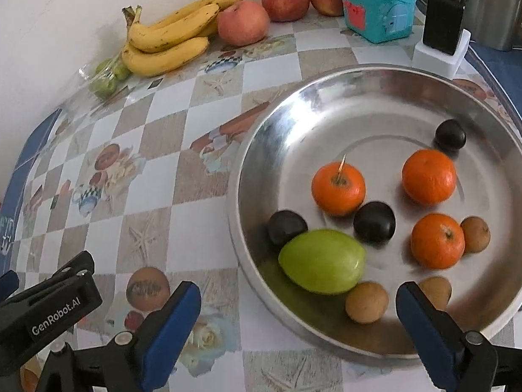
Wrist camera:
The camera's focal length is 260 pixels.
In the camera image, which way does the gripper travel when it goes straight from the brown round fruit at (477, 230) over to the green fruit at (324, 261): right or left?
left
Should a planner that only sees the right half of the picture be able to grasp the steel bowl at (376, 114)?
yes
Scanning the picture right to left like Arabic text, which would you reach first, the green fruit at (324, 261) or the brown round fruit at (477, 230)?
the brown round fruit
Is a left pan the correct fix for the steel bowl at (376, 114) being off-centre?
no
